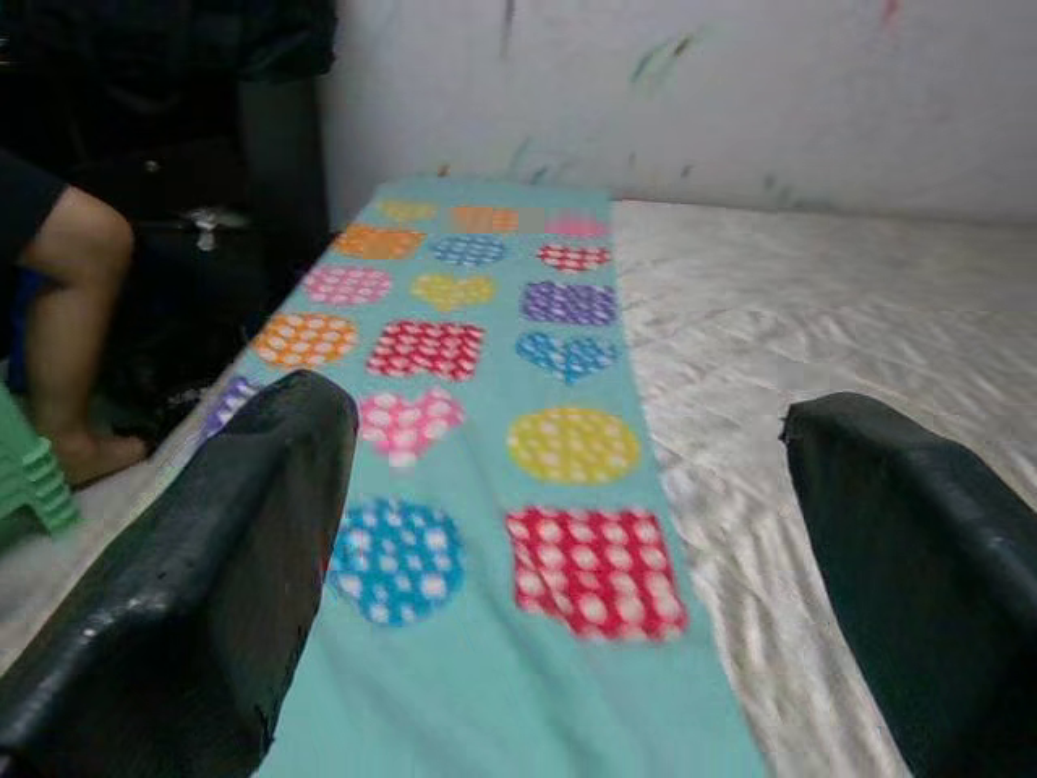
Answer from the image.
> How far is the bare mattress at pixel (x=757, y=312) located from the red dotted square at pixel (x=592, y=568)? (Unit: centimeters)
58.1cm
> The red dotted square at pixel (x=592, y=568) width? (Unit: centimeters)
12.3cm
> Compute the depth of the teal cloth in camera coordinates. (Unit: centimeters)
42.0cm
> Checking: how far is the bare mattress from my camera right now? (Unit: centimeters)
95.2cm
